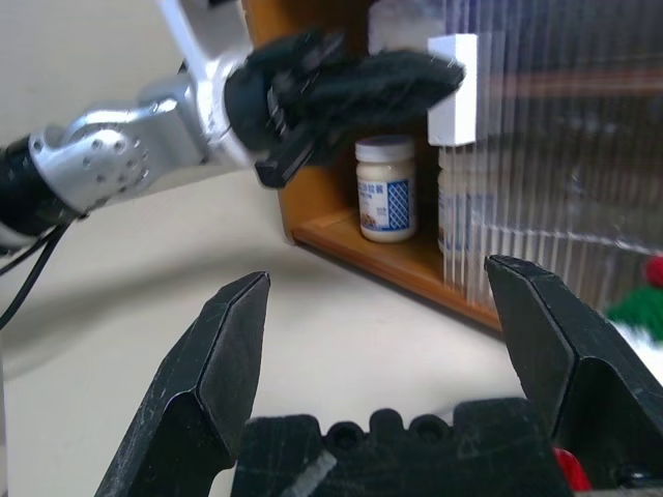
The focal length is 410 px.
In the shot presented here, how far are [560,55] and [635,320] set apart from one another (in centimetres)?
13.7

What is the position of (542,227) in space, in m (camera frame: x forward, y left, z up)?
(0.226, -0.120, 0.012)

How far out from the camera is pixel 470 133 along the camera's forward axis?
0.23 metres

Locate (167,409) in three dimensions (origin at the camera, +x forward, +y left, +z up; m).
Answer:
(0.063, 0.025, -0.025)

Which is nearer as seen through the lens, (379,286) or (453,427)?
(453,427)

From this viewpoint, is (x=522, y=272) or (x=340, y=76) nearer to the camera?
(x=522, y=272)

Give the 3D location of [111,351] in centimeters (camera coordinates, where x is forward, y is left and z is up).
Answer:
(27.4, 14.6, -6.9)

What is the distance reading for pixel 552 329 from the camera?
0.07 m

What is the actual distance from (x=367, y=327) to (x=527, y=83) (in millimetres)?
180

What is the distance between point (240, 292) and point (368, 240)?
0.979 feet

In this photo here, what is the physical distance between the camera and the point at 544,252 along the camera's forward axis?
228 millimetres

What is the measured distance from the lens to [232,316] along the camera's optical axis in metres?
0.08

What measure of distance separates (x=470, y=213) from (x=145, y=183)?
0.21 metres

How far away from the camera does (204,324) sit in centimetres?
8.1

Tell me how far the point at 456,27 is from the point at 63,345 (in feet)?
1.06

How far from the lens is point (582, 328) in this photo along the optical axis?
70 millimetres

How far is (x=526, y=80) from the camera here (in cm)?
21.2

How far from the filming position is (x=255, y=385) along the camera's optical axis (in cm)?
9.3

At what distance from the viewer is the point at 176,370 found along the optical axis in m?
0.07

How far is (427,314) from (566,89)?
6.71 inches

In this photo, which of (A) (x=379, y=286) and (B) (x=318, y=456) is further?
(A) (x=379, y=286)

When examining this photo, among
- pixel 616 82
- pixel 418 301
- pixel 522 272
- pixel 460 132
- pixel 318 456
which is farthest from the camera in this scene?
pixel 418 301

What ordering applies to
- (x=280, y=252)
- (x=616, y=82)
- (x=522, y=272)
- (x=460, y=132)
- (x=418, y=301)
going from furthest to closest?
(x=280, y=252), (x=418, y=301), (x=460, y=132), (x=616, y=82), (x=522, y=272)
